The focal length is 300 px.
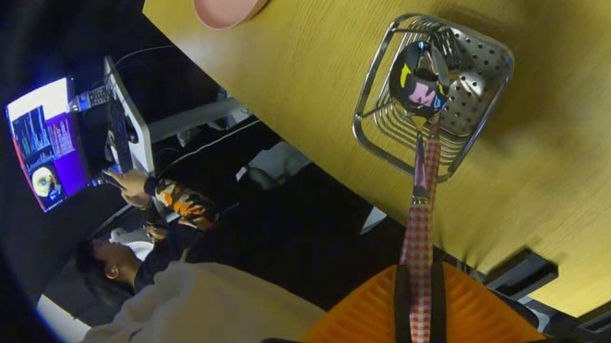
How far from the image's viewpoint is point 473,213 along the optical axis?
0.266 metres

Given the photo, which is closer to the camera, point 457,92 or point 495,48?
point 495,48

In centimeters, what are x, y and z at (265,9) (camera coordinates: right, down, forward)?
(-7.1, -22.4, 33.2)

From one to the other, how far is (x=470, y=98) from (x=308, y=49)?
188 mm

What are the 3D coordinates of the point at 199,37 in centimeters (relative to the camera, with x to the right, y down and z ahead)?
(-20.2, -24.2, 44.7)

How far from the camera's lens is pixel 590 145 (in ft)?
0.533

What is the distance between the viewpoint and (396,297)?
108 mm

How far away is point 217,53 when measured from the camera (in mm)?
427

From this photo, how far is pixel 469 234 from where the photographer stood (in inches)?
11.05

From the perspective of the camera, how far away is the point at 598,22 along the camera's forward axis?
0.117 meters

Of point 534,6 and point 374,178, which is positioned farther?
point 374,178

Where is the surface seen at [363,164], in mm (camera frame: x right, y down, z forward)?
(64, -9, 331)

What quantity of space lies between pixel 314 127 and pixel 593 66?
0.298 m

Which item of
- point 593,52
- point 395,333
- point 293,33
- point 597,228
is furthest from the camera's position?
point 293,33

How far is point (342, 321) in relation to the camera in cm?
9.7

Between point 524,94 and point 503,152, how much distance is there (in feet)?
0.208

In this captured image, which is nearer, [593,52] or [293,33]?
[593,52]

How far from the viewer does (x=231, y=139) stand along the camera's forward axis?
1.190 metres

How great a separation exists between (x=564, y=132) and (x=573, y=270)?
18.6 cm

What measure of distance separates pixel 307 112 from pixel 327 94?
0.132ft

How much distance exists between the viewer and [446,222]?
29.2 cm

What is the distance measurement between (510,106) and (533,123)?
2.6cm

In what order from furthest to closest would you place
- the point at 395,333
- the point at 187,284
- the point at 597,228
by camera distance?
the point at 187,284
the point at 597,228
the point at 395,333
